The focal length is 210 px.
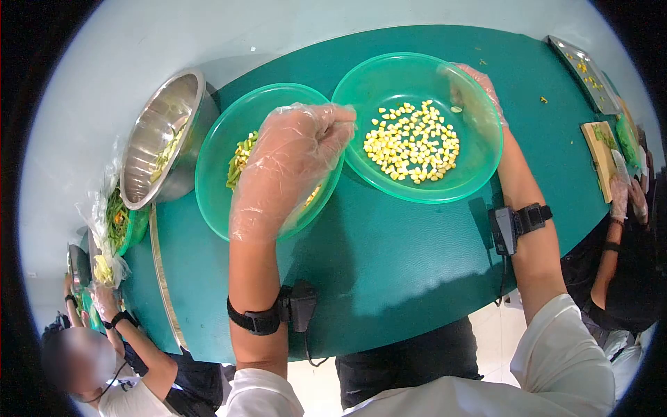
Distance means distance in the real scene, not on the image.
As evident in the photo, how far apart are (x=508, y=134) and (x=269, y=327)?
16.43 inches

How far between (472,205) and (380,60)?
26.2cm

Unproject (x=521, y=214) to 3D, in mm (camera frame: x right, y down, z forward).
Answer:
(254, -9, 230)

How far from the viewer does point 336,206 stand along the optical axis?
1.014ft

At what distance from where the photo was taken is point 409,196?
24.0 cm

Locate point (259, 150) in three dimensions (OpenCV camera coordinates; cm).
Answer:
(-7.1, -5.8, 16.0)

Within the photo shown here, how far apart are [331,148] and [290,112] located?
0.052 meters

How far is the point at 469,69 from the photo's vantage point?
0.235 metres

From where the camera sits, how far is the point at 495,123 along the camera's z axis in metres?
0.225

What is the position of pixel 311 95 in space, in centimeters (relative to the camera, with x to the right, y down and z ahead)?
(-4.7, -17.2, 25.7)

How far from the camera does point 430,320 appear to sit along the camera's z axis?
28.3 cm

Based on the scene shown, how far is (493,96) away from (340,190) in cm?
29.1

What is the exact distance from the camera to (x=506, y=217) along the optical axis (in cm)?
23.4

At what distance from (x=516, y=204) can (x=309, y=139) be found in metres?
0.296

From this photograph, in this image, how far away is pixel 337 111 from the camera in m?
0.185

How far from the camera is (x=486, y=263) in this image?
0.279 meters

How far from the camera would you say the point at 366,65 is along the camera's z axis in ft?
0.829

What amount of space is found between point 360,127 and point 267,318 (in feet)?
0.941
